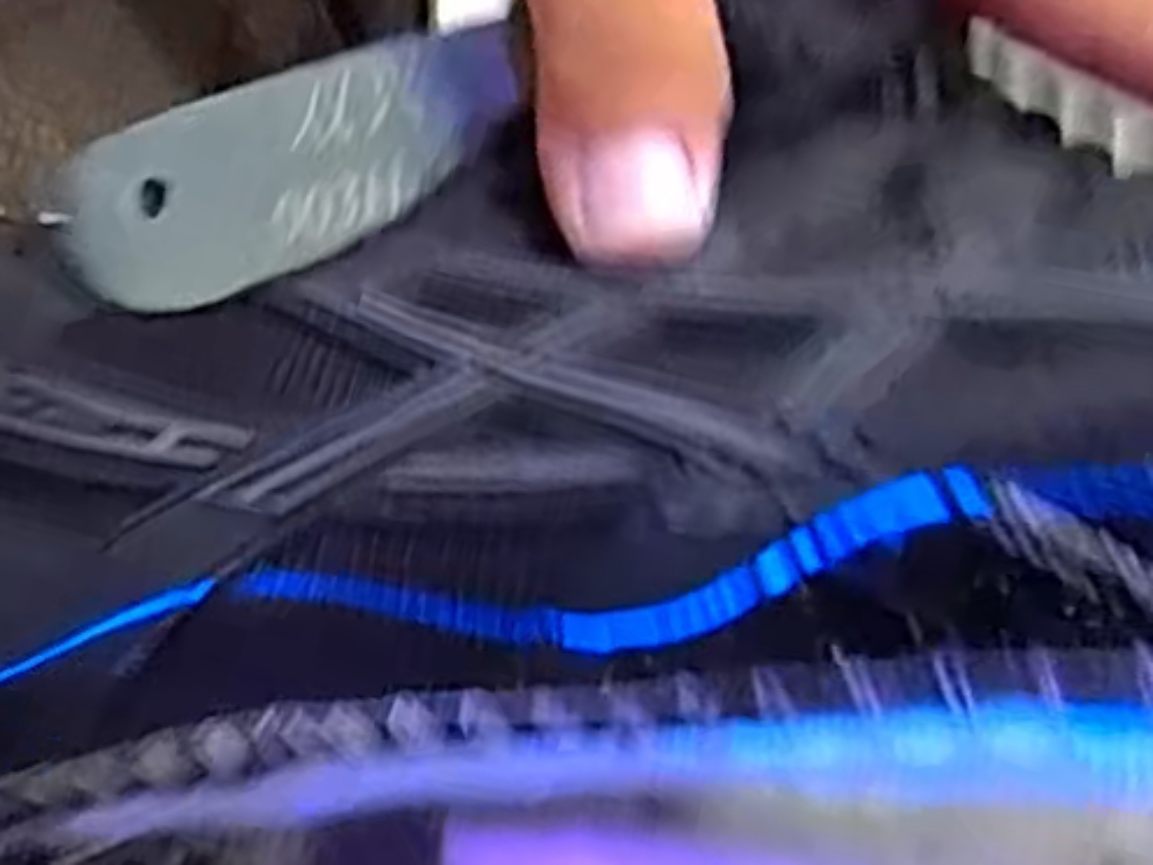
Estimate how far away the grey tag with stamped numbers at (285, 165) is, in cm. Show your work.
Endpoints: (64, 252), (517, 76)
Real size ≈ 7.7 cm
Apparent size = sqrt((517 - 64)^2 + (252 - 76)^2) = 486 px
Focal length ≈ 1370 px
Distance = focal length * real size / apparent size = 1370 * 7.7 / 486 = 21.7 cm
